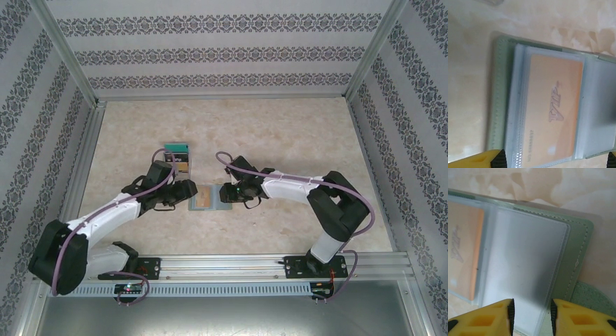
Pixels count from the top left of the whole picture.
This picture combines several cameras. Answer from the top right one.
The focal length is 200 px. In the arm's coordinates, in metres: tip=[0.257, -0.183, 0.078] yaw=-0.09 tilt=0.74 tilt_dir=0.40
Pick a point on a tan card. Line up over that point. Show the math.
Tan card: at (554, 112)
Spot straight below the gripper: (508, 130)
Error right in the image ≈ 0.039 m
Error up in the image ≈ 0.008 m
Image right, in the arm's axes = (cos(yaw), sin(yaw)) = (cos(-0.09), sin(-0.09)) = (0.996, -0.090)
Image up, in the arm's axes = (-sin(yaw), cos(yaw)) = (0.090, 0.996)
Move = error right · image right + error up · image up = 0.039 · (0.996, -0.090) + 0.008 · (0.090, 0.996) = (0.040, 0.004) m
New position = tip + move = (0.257, -0.183) + (0.040, 0.004) = (0.297, -0.179) m
Distance to move = √(0.040² + 0.004²) = 0.040 m
Lined up before moving (within 0.02 m)? 0.040 ≥ 0.02, so no
